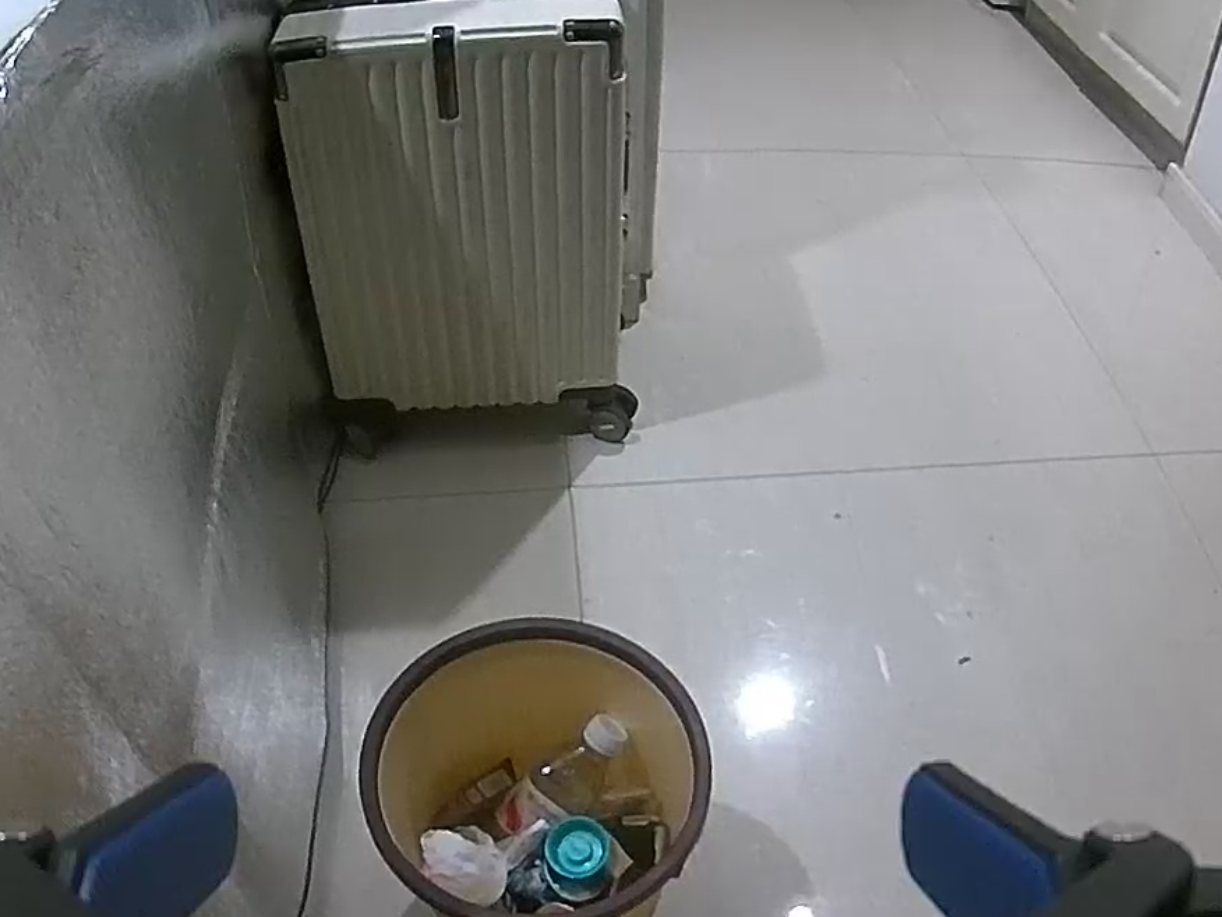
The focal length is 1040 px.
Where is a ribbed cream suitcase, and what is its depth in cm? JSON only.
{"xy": [449, 103], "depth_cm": 93.3}
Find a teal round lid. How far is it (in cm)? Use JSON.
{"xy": [581, 853], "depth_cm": 79.0}
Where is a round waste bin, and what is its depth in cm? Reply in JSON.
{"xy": [519, 690], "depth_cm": 82.6}
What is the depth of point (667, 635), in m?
1.099
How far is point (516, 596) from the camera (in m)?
1.131
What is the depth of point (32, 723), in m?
0.429
